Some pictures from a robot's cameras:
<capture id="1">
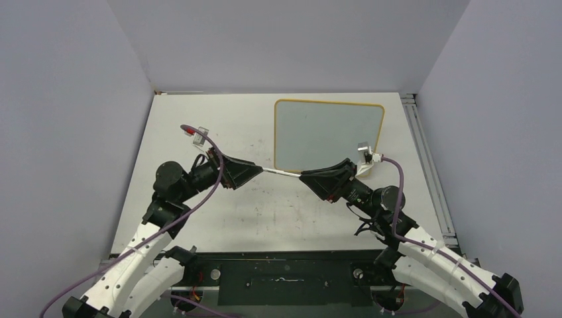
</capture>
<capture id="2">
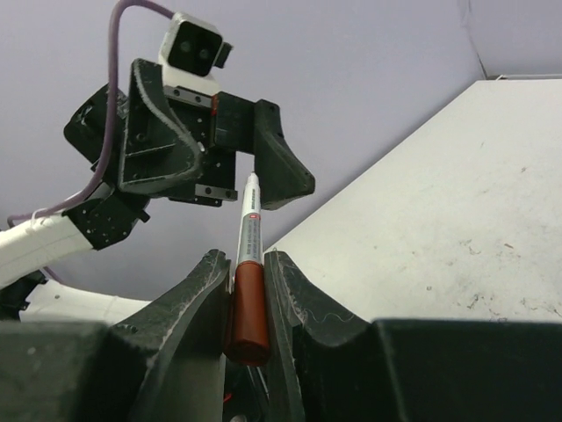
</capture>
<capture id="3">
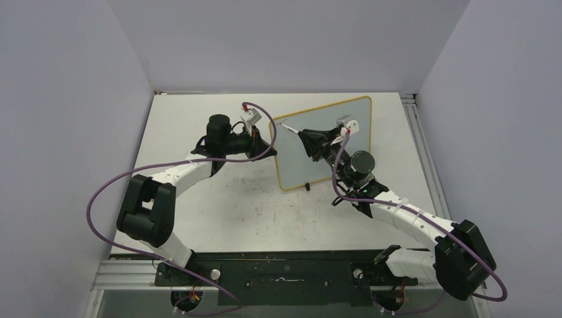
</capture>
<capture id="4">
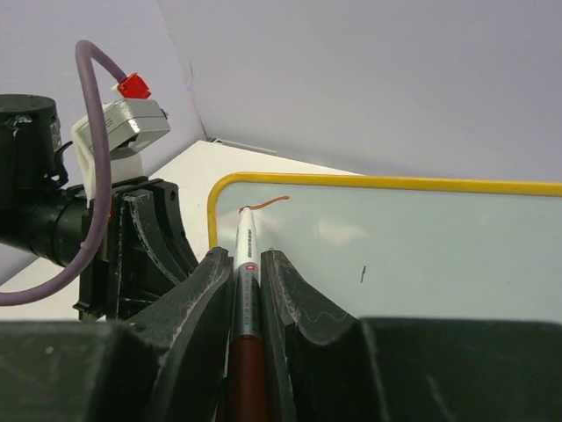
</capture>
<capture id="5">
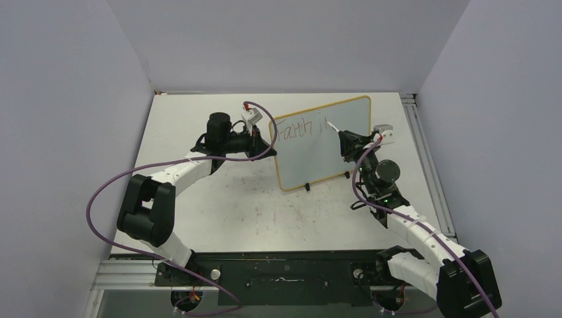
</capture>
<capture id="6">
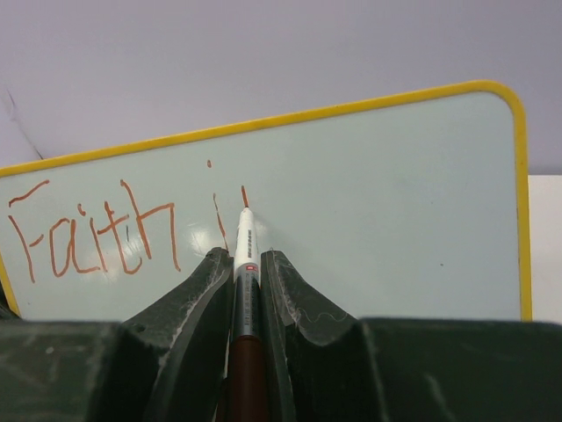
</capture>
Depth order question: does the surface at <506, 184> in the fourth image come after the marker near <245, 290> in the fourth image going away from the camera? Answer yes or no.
Yes
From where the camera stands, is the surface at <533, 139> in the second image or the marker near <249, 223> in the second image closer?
The marker near <249, 223> in the second image
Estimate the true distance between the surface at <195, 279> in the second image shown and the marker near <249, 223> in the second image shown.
About 7.4 cm
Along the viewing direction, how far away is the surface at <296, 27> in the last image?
About 49.9 cm
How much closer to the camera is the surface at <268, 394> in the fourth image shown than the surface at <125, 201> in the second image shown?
29.6 cm
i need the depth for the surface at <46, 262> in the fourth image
About 65.3 cm
